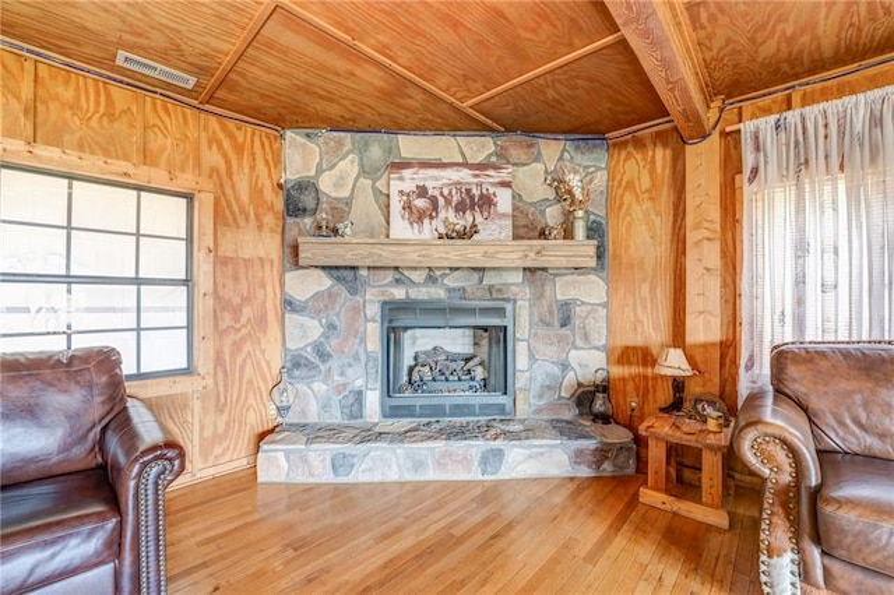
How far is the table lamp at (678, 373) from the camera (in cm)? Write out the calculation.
Edges: (684, 352), (660, 410)
True size ≈ 37.7 cm
Apparent size = √((684 − 660)² + (410 − 352)²) = 63 px
Focal length ≈ 380 px
Distance = focal length × true size / apparent size = 380 × 37.7 / 63 = 227.4 cm
